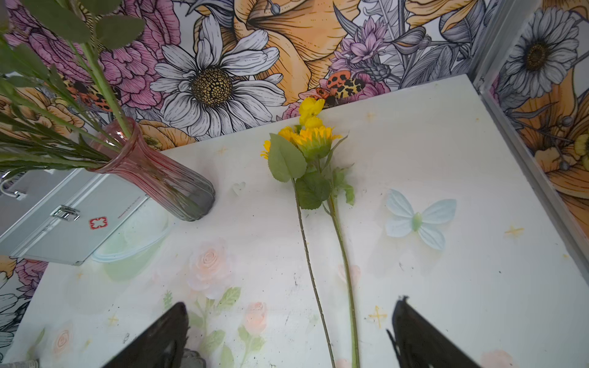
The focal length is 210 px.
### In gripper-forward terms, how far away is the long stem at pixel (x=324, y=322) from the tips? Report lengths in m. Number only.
0.137

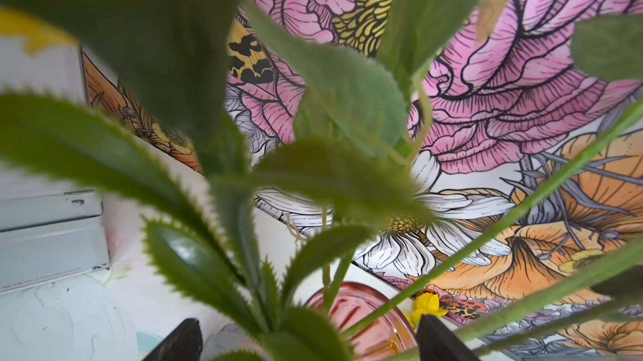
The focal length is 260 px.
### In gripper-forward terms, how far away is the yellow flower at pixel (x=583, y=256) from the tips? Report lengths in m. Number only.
0.182

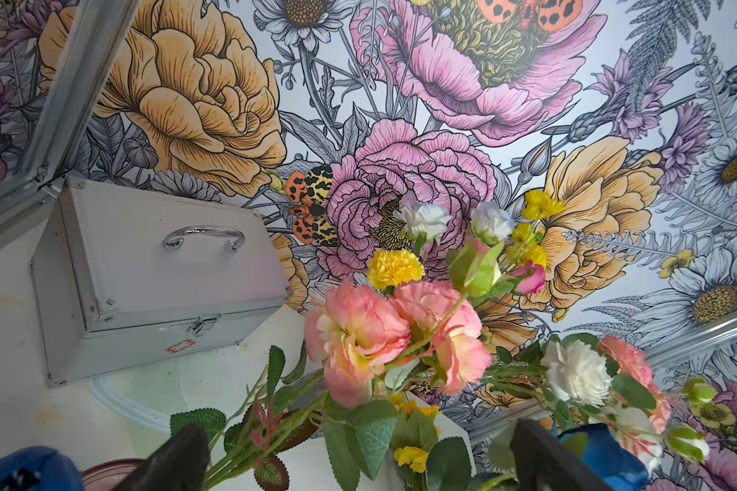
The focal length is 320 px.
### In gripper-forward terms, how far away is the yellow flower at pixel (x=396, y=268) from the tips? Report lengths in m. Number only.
0.282

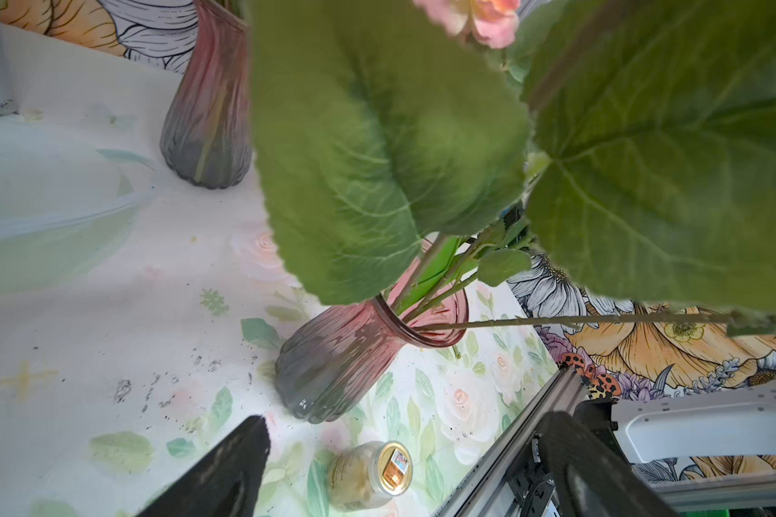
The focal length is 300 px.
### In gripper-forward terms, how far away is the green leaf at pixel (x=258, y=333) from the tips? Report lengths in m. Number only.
0.216

